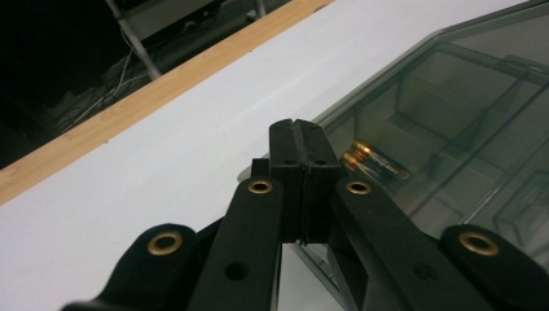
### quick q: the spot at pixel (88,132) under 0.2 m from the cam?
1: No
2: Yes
1: No

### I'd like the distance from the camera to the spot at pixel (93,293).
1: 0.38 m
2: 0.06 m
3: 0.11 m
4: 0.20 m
4: 0.20 m

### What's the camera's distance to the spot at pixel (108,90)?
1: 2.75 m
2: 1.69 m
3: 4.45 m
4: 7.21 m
2: 1.69 m

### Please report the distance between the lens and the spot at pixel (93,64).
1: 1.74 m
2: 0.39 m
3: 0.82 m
1: 1.74 m

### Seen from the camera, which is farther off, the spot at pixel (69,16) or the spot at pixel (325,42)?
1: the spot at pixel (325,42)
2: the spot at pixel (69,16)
2: the spot at pixel (69,16)

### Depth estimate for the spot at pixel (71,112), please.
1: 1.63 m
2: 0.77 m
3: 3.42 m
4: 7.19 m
1: 1.63 m

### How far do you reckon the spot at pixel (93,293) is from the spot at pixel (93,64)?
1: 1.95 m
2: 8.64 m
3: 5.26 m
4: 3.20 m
1: 1.95 m

